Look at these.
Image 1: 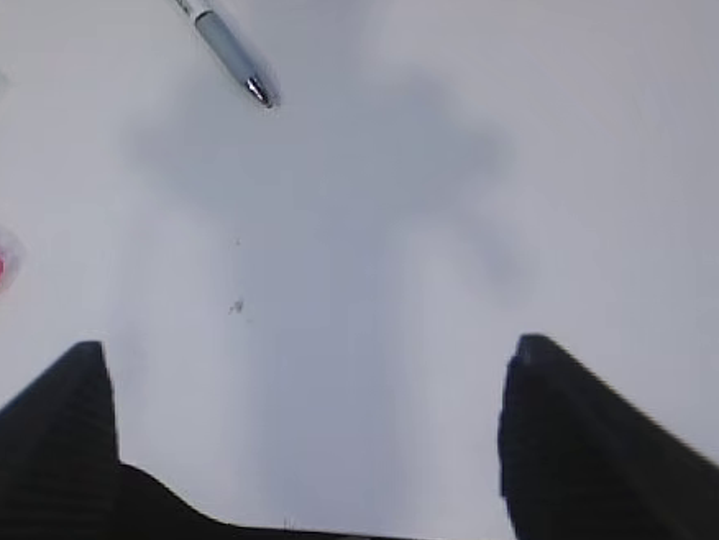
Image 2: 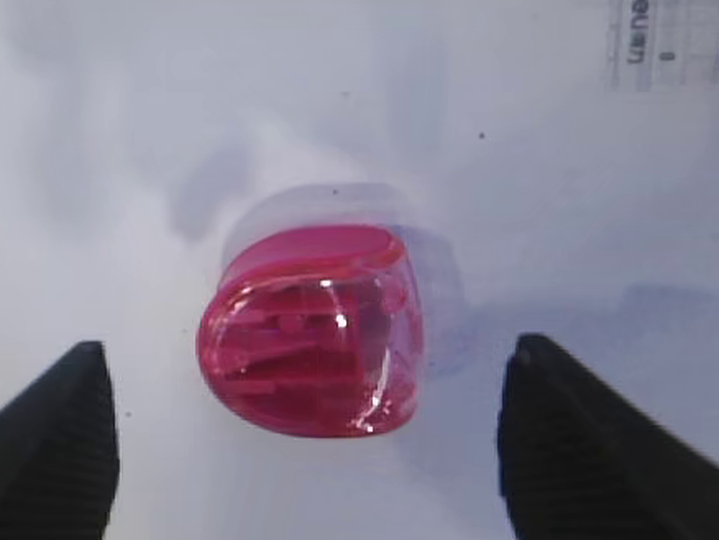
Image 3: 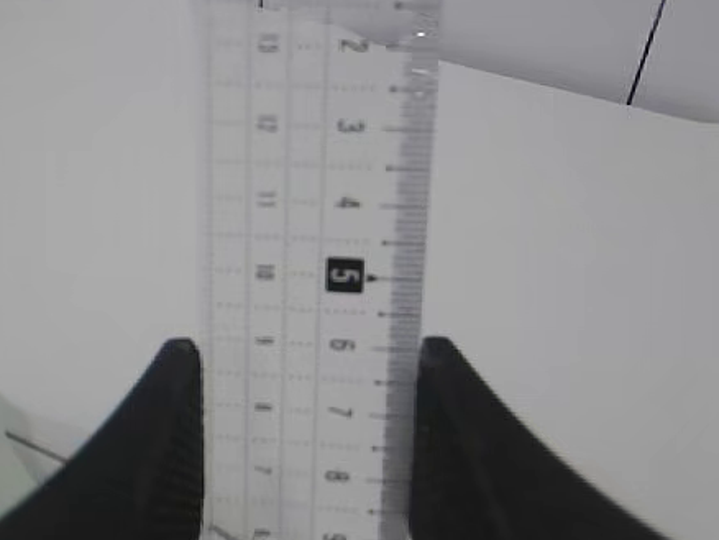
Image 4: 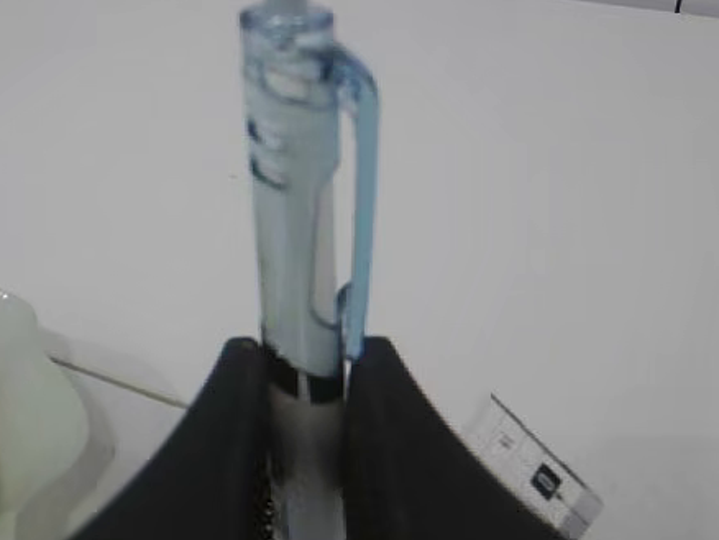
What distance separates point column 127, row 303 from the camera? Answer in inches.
15.5 in
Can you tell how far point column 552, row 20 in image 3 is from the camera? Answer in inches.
30.5 in
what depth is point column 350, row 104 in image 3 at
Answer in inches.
3.9 in
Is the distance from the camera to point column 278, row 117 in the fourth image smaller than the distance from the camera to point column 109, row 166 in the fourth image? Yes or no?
yes
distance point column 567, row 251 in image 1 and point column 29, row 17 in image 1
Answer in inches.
11.3 in
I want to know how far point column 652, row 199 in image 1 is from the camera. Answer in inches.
14.1 in
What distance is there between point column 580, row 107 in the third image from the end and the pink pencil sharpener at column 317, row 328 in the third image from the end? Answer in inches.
2.4 in
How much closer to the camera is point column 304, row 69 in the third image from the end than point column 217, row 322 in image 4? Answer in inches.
9.6 in
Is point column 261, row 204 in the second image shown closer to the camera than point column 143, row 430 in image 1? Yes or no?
yes
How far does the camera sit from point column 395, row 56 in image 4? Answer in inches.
25.2 in
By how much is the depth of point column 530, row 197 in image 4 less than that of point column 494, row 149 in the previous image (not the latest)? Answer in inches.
7.5 in
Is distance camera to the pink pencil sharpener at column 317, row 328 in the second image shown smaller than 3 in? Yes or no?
no
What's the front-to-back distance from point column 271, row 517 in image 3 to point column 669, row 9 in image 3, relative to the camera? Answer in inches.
24.2 in
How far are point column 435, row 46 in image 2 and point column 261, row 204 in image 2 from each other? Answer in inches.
1.7 in
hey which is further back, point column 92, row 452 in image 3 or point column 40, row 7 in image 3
point column 40, row 7 in image 3
